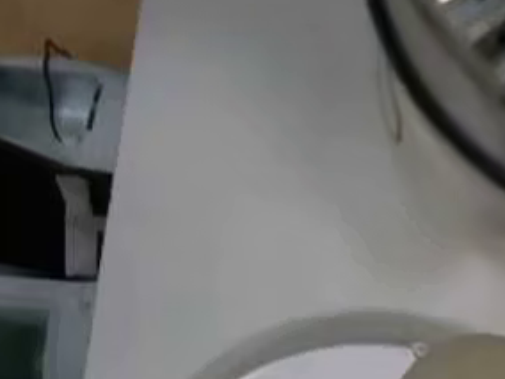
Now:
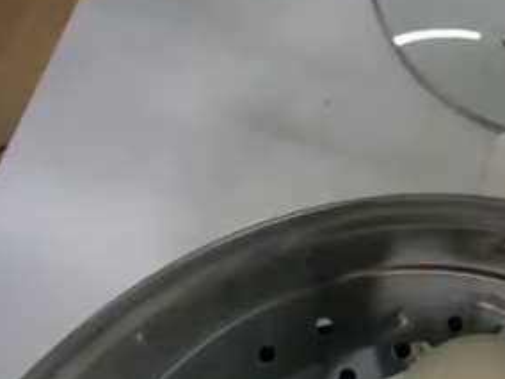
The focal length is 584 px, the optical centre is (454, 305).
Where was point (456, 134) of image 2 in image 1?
out of view
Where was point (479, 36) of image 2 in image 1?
out of view
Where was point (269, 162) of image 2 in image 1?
out of view
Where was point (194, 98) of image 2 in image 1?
out of view
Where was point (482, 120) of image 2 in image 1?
out of view
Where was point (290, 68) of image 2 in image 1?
out of view
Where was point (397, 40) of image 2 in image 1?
out of view
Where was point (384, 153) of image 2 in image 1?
out of view
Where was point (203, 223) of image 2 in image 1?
out of view
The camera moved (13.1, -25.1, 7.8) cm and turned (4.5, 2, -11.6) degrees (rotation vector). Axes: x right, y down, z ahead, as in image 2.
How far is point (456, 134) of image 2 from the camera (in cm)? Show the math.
Match in image 1: out of view, so can't triangulate
Estimated depth ≈ 43.1 cm
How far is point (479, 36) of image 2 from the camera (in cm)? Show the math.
Match in image 1: out of view, so can't triangulate
Estimated depth ≈ 44.0 cm
